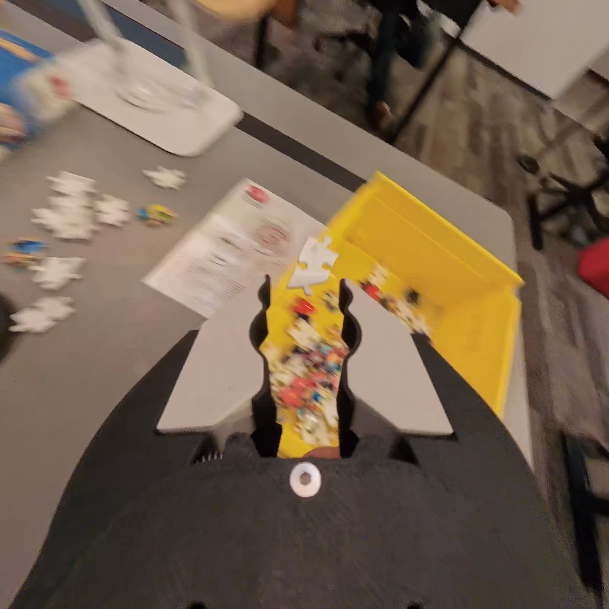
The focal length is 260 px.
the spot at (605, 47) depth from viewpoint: 278cm
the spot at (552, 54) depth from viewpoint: 293cm
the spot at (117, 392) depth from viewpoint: 23cm
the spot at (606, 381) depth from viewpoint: 148cm
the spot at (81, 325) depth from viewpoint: 24cm
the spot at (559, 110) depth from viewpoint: 323cm
